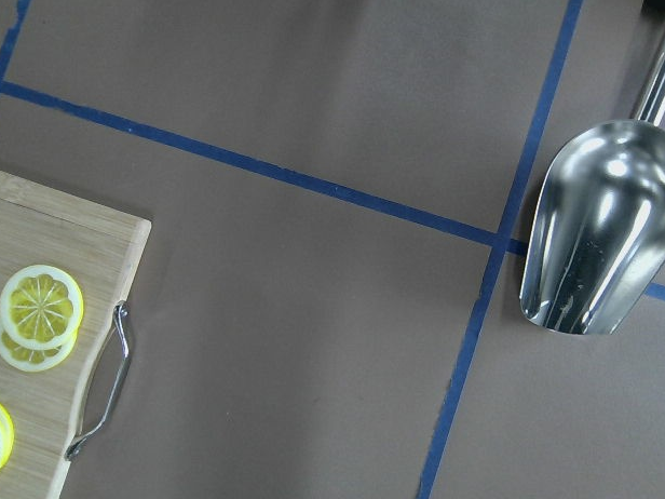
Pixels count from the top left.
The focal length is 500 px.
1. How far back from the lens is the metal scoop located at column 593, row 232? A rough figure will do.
13 inches
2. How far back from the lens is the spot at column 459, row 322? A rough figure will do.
14 inches
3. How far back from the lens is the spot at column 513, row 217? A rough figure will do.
14 inches
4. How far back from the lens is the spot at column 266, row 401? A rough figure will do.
14 inches
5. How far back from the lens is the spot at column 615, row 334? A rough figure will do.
14 inches
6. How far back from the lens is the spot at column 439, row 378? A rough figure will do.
14 inches
